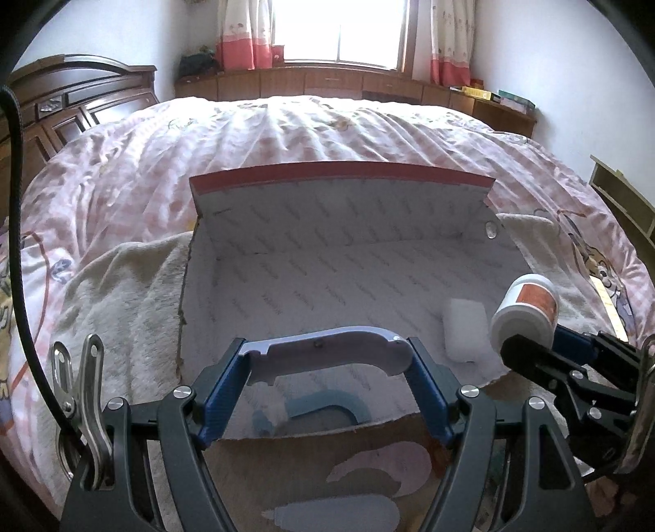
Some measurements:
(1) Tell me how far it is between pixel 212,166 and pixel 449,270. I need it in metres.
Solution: roughly 0.353 m
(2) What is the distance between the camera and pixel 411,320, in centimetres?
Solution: roughly 19.7 cm
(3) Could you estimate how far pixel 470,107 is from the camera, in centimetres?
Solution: roughly 162.7 cm
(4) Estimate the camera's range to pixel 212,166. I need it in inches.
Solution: roughly 13.0 in
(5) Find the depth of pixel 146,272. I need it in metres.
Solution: roughly 0.209 m
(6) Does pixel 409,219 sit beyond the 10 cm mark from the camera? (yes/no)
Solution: yes
